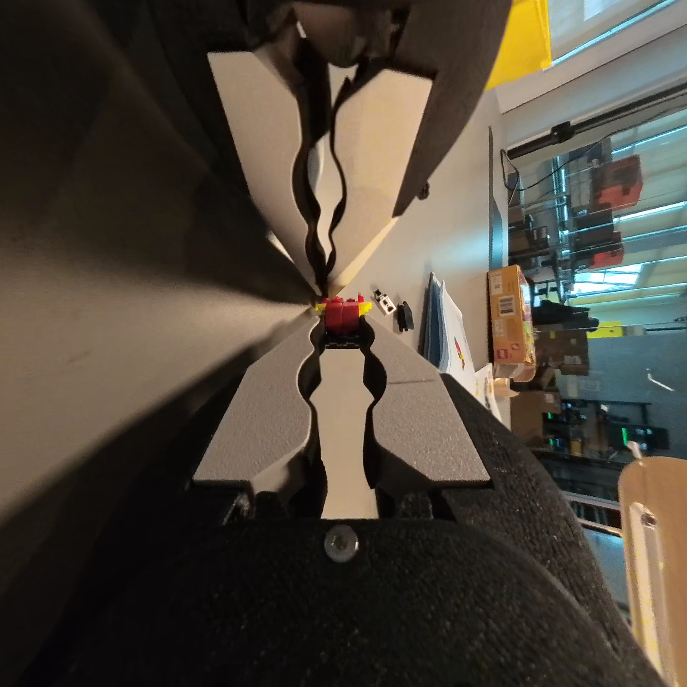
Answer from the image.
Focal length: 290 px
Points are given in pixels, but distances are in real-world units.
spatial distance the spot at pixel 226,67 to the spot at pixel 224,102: 9 millimetres
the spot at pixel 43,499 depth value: 78 millimetres
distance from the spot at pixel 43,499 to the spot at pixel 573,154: 4114 millimetres
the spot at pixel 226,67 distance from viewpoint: 82 millimetres
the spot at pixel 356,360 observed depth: 191 millimetres
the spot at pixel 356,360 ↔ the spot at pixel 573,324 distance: 4248 millimetres
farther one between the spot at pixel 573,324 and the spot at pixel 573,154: The spot at pixel 573,324
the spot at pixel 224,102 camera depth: 89 millimetres
